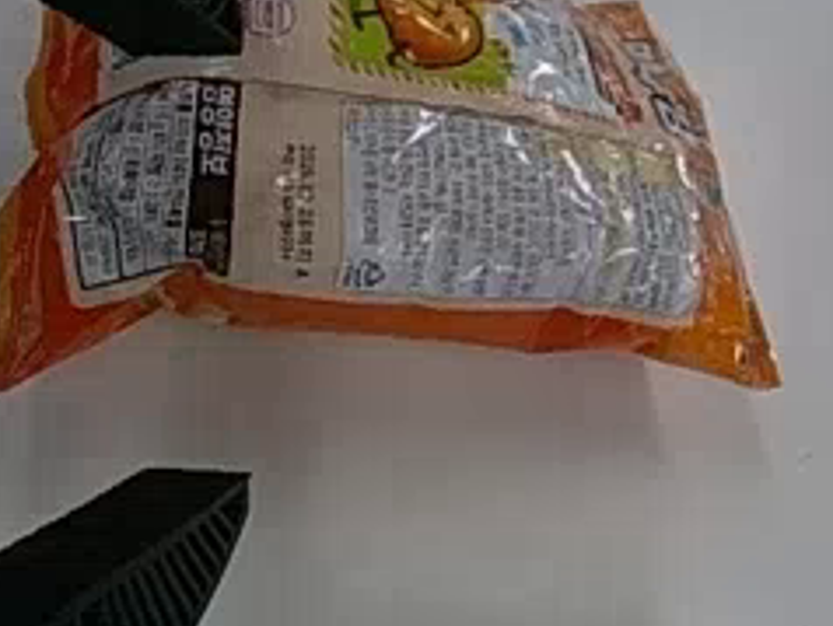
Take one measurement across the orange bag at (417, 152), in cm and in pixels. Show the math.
True size ~ 20.6 cm
Opposite edges: (33, 158), (712, 149)
Size in pixels = sqrt((712 - 33)**2 + (158 - 149)**2) = 679 px
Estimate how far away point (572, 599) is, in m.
0.237
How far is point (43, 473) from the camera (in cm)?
19.7
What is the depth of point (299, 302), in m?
0.190
